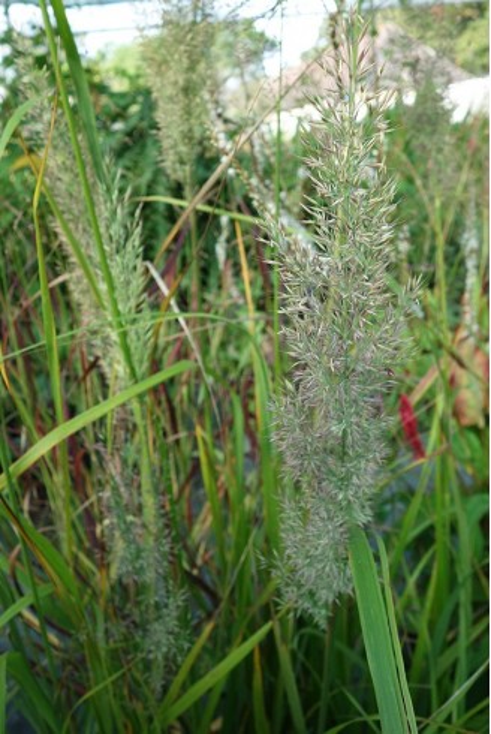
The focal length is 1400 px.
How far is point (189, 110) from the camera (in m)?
0.689
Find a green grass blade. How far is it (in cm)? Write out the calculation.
Position in the image: (213, 676)
Opposite edges: (159, 724), (271, 623)
Span in the image = sqrt((271 - 159)**2 + (724 - 623)**2) = 151 px
Actual span ~ 6.5 cm
Depth = focal length * actual span / span in the image = 1400 * 6.5 / 151 = 60.3 cm
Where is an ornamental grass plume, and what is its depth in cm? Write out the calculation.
Position in the image: (123, 451)
Opposite edges: (24, 47), (159, 694)
Span in the image = sqrt((159 - 24)**2 + (694 - 47)**2) = 661 px
Actual span ~ 28.9 cm
Depth = focal length * actual span / span in the image = 1400 * 28.9 / 661 = 61.2 cm
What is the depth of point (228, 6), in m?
0.665
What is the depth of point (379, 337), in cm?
45.9
